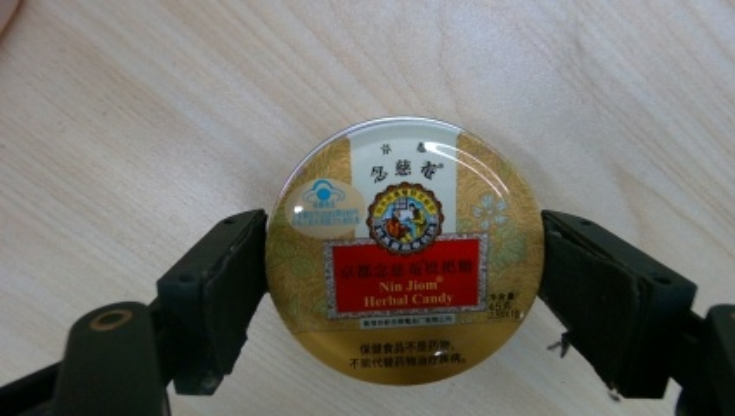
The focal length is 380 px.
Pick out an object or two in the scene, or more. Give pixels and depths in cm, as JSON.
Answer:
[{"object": "tin", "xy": [403, 200], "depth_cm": 7.4}]

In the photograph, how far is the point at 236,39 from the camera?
0.334 ft

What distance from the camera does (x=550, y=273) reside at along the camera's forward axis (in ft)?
0.28

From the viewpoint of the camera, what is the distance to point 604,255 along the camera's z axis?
0.07 metres

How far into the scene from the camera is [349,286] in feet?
0.26

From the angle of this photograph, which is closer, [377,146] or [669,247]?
[377,146]

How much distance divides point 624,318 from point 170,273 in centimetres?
8.0

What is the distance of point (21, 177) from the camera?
110 mm

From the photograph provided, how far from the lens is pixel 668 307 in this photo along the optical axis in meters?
0.06

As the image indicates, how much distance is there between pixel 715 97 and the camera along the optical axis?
10.8cm

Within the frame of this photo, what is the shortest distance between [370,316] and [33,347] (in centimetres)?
11.7

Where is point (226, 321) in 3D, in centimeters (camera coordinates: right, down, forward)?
(-2.6, 2.1, 7.1)

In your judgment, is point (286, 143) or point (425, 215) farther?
point (286, 143)

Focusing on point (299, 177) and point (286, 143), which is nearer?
point (299, 177)

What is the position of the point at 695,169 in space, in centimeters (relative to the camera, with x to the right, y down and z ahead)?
(10.0, -1.2, 11.3)

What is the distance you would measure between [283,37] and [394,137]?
53 mm

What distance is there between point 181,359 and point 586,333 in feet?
0.25

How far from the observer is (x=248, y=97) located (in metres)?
0.11
